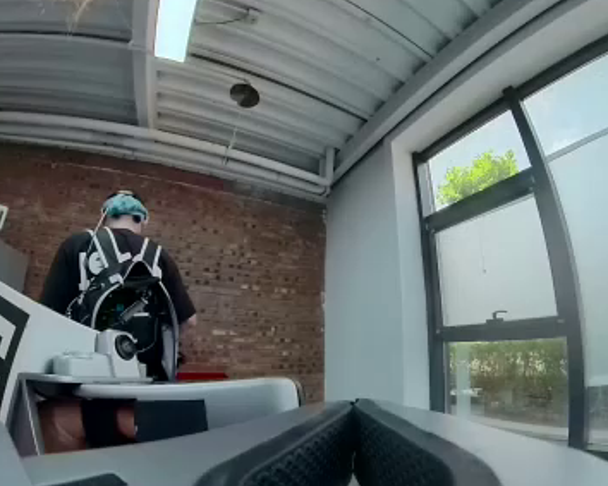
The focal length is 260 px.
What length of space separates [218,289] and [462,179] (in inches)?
88.06

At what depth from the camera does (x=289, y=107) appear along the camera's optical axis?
2265 millimetres

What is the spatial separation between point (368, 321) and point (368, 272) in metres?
0.405

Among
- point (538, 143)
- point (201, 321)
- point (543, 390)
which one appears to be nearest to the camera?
point (543, 390)

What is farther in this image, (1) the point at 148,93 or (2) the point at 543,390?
(1) the point at 148,93

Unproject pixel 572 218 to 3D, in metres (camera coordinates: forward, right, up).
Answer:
(0.902, 1.370, 0.169)

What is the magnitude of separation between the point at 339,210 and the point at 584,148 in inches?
86.93

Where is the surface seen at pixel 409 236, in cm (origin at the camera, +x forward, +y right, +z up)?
(181.3, 78.0, 6.2)

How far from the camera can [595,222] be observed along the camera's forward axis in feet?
2.586

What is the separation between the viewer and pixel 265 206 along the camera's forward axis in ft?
9.073

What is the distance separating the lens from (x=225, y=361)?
2.115 meters

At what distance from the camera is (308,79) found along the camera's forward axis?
6.551 feet

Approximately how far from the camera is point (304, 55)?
177.6cm

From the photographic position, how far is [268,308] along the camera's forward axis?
2429 mm

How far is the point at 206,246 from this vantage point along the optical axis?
2405mm

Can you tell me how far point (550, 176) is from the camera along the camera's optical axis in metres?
1.016

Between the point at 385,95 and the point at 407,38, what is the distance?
54.4 centimetres

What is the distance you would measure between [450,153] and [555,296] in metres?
1.401

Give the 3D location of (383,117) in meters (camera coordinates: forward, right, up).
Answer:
(2.034, 0.641, 1.082)

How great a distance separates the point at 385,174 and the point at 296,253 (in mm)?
1222

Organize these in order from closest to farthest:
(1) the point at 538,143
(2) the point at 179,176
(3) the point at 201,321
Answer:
(1) the point at 538,143
(3) the point at 201,321
(2) the point at 179,176

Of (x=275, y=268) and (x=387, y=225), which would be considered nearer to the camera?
(x=387, y=225)

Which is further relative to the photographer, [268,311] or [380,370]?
[268,311]
